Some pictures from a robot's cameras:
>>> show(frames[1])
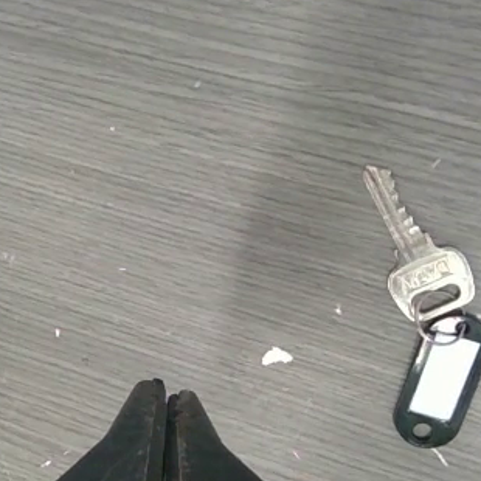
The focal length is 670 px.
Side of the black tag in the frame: right.
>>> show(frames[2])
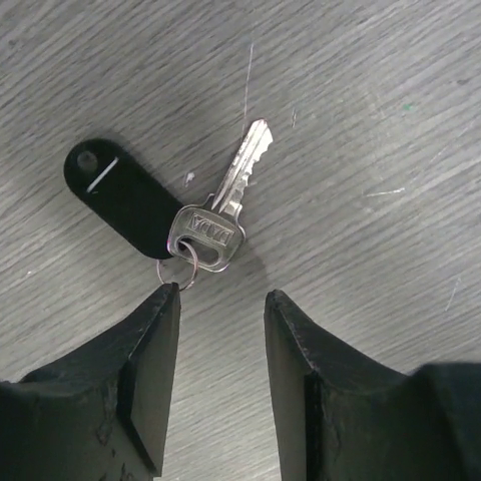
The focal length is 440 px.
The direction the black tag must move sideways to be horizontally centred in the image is right.
